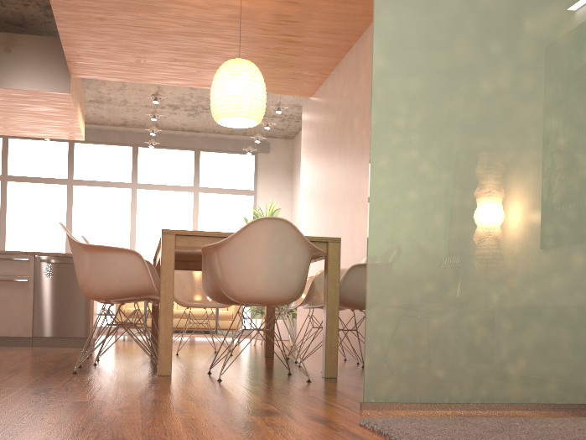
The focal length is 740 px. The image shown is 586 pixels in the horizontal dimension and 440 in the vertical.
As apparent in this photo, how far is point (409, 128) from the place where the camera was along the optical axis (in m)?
2.92

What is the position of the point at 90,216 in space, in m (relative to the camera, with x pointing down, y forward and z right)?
(-0.06, 12.10, -3.31)

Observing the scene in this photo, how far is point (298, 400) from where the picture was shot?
9.87 ft

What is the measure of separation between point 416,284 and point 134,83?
7.97 meters

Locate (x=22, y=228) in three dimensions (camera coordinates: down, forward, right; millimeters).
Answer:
(143, 11846, -4341)

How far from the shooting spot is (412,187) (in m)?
2.89

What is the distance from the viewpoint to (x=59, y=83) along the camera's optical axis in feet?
25.9

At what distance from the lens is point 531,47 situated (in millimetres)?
3064

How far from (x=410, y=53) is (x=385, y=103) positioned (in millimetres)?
222

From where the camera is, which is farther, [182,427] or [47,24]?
[47,24]

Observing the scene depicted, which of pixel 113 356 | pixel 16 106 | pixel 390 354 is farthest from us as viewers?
pixel 16 106

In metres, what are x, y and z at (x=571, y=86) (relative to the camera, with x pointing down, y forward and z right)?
(-0.52, 3.08, 1.11)

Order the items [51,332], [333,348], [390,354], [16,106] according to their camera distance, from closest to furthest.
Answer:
1. [390,354]
2. [333,348]
3. [51,332]
4. [16,106]

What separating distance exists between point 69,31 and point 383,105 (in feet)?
15.1

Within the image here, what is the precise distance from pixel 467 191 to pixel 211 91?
2.98 meters

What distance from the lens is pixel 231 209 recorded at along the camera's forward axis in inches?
496

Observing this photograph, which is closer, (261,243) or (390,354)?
(390,354)

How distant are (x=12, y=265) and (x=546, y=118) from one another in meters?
5.37

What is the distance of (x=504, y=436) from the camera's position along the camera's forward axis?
205cm

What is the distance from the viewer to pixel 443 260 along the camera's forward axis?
9.44 feet

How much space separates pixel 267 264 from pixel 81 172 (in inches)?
352

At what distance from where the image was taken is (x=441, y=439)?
1.96m

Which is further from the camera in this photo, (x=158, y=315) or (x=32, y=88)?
(x=32, y=88)
